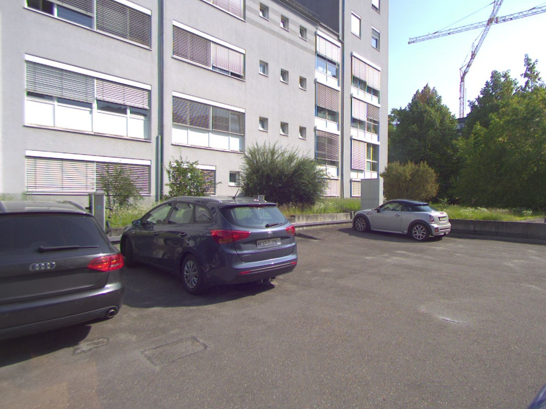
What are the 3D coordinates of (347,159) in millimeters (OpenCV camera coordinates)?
(5592, -3257, 25293)

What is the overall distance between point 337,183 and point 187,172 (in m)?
13.2

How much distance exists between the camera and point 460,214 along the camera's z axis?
44.0 ft

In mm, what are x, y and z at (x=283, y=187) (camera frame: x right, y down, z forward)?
(429, -670, 14117)

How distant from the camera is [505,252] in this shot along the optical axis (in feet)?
29.3

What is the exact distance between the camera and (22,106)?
1178cm

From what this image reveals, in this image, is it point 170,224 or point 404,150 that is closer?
point 170,224

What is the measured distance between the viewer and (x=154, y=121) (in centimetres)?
1491

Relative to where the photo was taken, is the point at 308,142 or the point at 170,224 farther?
the point at 308,142

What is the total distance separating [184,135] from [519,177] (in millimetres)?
17517

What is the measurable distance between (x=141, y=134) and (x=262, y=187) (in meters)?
5.62

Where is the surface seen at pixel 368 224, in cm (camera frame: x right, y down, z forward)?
(376, 77, 1333)

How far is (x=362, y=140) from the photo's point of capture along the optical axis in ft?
87.3

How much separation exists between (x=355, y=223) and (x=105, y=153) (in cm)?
1011

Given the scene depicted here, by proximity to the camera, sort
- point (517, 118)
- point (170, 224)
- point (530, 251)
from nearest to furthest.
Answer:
point (170, 224), point (530, 251), point (517, 118)

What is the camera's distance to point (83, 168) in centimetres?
1316

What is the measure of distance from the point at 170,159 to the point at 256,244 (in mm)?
11395

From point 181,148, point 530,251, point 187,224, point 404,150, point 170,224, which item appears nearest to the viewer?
point 187,224

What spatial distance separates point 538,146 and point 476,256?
14033 millimetres

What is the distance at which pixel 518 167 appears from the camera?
1841 cm

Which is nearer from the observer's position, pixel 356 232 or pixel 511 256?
pixel 511 256

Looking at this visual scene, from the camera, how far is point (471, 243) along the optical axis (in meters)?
10.6

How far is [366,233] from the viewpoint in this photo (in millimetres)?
12938
